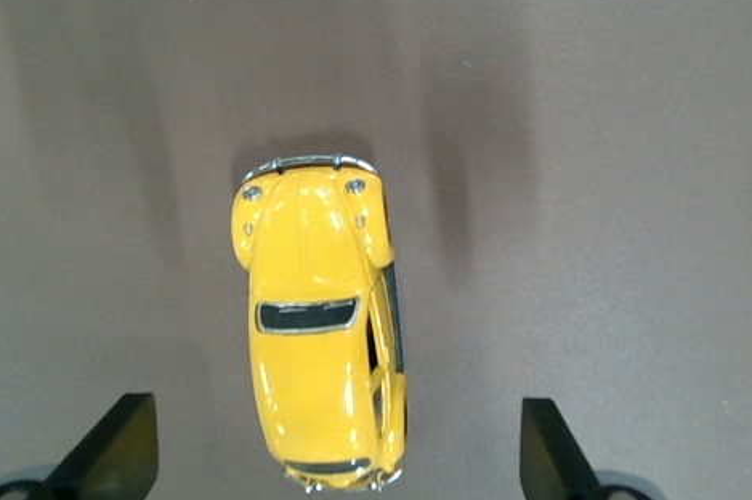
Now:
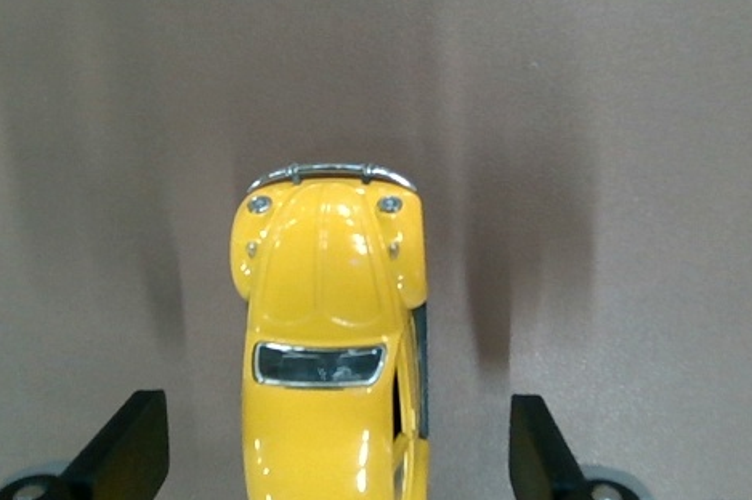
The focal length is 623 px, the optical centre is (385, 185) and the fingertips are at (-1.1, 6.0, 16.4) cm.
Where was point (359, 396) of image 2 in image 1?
[341, 337]
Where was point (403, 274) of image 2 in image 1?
[370, 241]
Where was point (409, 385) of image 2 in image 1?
[382, 327]
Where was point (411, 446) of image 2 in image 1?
[387, 376]
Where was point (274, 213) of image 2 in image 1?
[264, 199]
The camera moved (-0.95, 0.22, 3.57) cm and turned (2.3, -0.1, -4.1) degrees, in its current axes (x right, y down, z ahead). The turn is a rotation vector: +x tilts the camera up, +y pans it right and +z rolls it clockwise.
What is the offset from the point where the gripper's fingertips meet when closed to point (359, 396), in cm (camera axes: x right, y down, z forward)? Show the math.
In image 1: (341, 337)
Lens distortion: small
Corrected for the turn = (341, 337) rotated by (-2.3, 0.1, 4.1) degrees = (330, 360)
Parallax in y = 360 - 396 = -36 px
Pixels from centre = 360 - 185 = 175 px
Depth = (focal length * move down - pixels from centre * move ahead) / parallax = (623 * 0.22 - 175 * 3.57) / (-36) = (137.06 - 624.75) / (-36) = -487.69 / (-36) = 13.5 cm
Right of the camera = (x - centre x) * depth / focal length = (359 - 385) * 13.5 / 623 = -0.6 cm
Down from the camera = (y - centre y) * depth / focal length = (396 - 185) * 13.5 / 623 = 4.6 cm
Offset = (right, down, depth) - fingertips = (-0.6, 4.6, 13.5) - (-1.1, 6.0, 16.4) = (0.5, -1.4, -2.9) cm
Between the fingers? maybe
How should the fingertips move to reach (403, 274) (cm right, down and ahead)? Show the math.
In image 1: (370, 241)
Lens distortion: small
Corrected for the turn = (370, 241) rotated by (-2.3, 0.1, 4.1) degrees = (366, 265)
Parallax in x = 366 - 403 = -37 px
Pixels from centre = 366 - 385 = -19 px
Depth = (focal length * move right - pixels from centre * move ahead) / parallax = (623 * (-0.95) - (-19) * 3.57) / (-37) = (-591.85 - (-67.83)) / (-37) = -524.02 / (-37) = 14.2 cm
Right of the camera = (x - centre x) * depth / focal length = (403 - 385) * 14.2 / 623 = 0.4 cm
Down from the camera = (y - centre y) * depth / focal length = (274 - 185) * 14.2 / 623 = 2.0 cm
Offset = (right, down, depth) - fingertips = (0.4, 2.0, 14.2) - (-1.1, 6.0, 16.4) = (1.5, -4.0, -2.2) cm
Between the fingers? no
